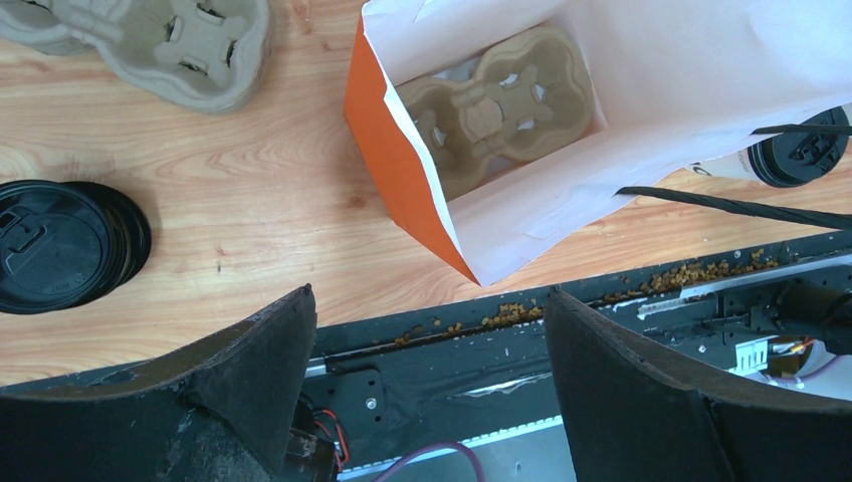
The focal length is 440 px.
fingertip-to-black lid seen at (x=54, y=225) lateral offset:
Left 0.27 meters.
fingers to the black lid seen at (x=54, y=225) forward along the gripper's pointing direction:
0.12 meters.
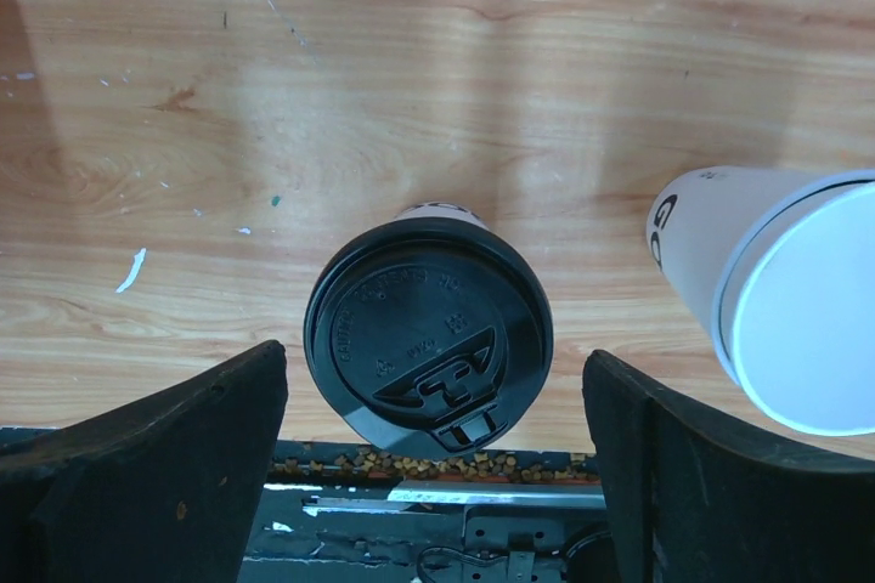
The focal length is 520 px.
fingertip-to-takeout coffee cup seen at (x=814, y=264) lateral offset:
Right 0.12 meters.
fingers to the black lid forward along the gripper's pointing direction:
0.02 meters.
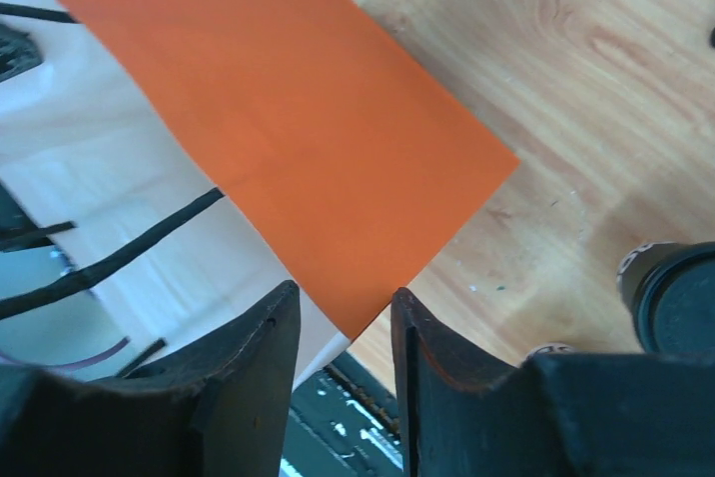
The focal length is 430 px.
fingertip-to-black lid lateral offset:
Right 0.21 meters.
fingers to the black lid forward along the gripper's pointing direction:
0.05 meters.
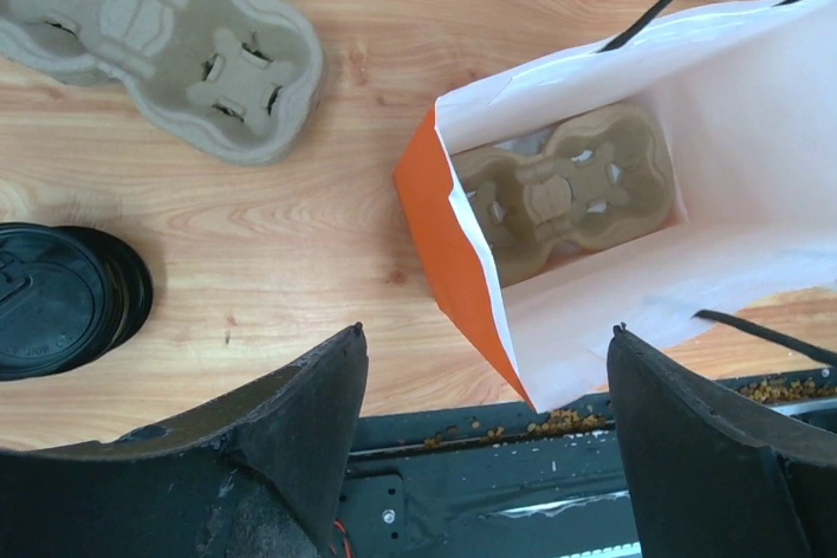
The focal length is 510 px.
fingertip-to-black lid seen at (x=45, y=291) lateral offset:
Left 0.27 meters.
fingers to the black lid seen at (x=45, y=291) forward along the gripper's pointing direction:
0.11 meters.
